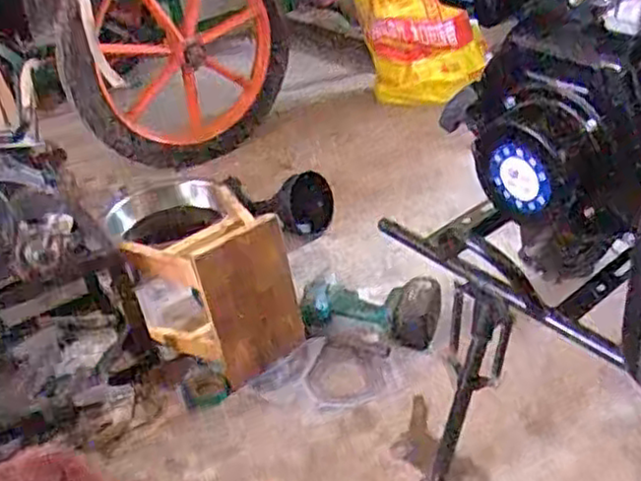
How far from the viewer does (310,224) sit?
1.636 meters

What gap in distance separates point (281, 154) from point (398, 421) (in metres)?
1.002

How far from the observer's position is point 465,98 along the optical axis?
2.762 ft

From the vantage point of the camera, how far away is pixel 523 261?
126.5cm

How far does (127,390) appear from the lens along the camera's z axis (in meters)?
1.268

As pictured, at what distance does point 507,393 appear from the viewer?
3.744 feet

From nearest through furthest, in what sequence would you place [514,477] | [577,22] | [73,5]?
[577,22]
[514,477]
[73,5]

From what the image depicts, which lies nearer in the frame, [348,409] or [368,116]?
[348,409]

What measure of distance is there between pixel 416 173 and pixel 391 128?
175mm

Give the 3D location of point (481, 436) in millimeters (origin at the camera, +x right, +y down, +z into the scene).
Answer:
(240, 290, 1056)

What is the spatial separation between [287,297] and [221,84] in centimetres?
90.8

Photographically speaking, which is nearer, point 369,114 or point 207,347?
point 207,347

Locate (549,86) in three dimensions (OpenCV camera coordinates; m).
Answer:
(0.256, -0.172, 0.791)

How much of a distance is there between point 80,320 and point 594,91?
102.5 centimetres

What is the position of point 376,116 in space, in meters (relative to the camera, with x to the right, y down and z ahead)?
(0.158, -0.348, 2.015)

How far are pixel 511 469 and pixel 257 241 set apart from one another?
0.522 metres

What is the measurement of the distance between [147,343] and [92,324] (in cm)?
13.7

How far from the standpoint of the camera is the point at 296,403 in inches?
46.49

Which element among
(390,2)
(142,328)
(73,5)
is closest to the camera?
(142,328)

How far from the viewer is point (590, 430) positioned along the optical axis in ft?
3.494

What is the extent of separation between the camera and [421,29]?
201.7 centimetres

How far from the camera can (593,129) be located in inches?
29.85

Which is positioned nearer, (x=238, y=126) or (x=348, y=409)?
(x=348, y=409)
